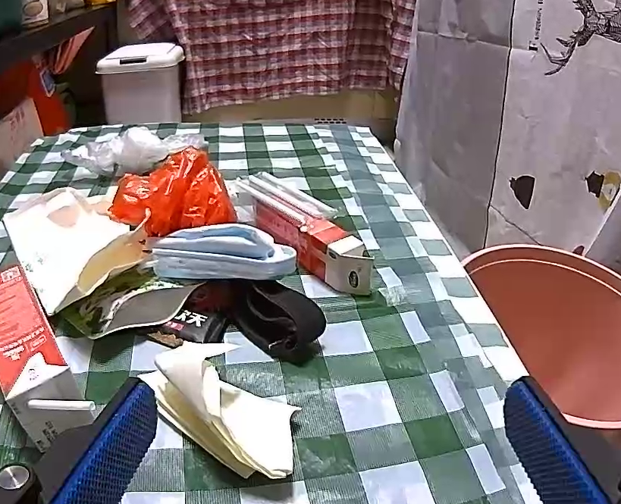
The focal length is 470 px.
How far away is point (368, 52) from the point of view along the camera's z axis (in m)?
1.267

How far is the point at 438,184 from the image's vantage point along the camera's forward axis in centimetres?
105.2

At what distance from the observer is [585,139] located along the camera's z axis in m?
0.565

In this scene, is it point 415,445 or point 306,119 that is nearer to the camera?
point 415,445

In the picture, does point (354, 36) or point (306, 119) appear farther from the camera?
point (306, 119)

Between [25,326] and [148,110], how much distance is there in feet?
2.973

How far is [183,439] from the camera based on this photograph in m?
0.229

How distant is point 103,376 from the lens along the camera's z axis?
258mm

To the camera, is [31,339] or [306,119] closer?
[31,339]

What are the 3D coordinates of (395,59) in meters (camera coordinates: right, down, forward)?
(0.234, -0.542, 1.218)

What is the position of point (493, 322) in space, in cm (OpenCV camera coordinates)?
(13.3, 5.2, 32.1)

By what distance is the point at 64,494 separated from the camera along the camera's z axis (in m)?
0.067

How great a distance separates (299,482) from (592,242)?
0.566 metres

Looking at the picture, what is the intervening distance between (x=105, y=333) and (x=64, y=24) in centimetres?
71.8

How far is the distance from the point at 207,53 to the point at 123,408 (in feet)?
3.999

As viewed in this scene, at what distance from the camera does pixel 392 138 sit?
1467mm

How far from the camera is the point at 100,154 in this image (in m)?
0.464
